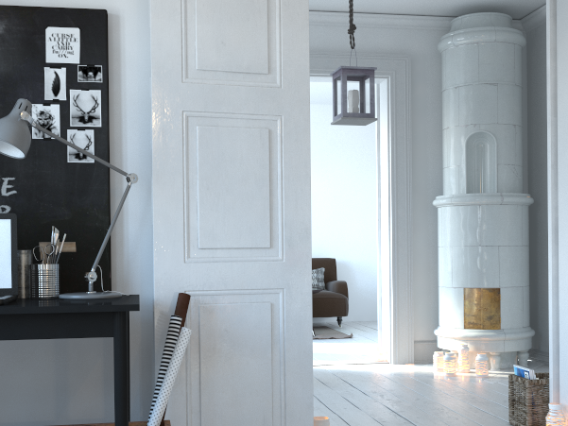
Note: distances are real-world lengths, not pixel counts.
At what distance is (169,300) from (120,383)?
0.64 m

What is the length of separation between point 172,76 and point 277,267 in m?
0.88

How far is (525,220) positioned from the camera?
21.1ft

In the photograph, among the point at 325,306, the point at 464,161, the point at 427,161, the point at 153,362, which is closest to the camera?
the point at 153,362

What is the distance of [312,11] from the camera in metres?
6.66

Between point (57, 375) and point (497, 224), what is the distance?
3.89m

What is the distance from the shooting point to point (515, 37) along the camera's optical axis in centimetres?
644

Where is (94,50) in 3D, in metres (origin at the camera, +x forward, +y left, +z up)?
(3.42, 0.76, 0.65)

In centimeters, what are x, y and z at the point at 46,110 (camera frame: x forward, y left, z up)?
(338, 94, 40)

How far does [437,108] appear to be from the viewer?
272 inches

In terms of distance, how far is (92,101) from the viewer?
11.2ft

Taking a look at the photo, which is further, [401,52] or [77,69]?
[401,52]

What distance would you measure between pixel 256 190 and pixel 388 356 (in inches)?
145

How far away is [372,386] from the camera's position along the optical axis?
18.3 feet

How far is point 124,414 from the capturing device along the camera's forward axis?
271cm

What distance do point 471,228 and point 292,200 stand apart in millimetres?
3153

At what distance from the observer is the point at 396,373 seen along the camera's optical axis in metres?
6.18

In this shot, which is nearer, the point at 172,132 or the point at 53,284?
the point at 53,284

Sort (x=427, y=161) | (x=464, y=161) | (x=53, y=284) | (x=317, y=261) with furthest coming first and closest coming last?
1. (x=317, y=261)
2. (x=427, y=161)
3. (x=464, y=161)
4. (x=53, y=284)

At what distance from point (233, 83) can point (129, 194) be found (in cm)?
62

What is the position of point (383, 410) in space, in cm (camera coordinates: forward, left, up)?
(477, -57, -114)

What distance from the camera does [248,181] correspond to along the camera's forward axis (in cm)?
344
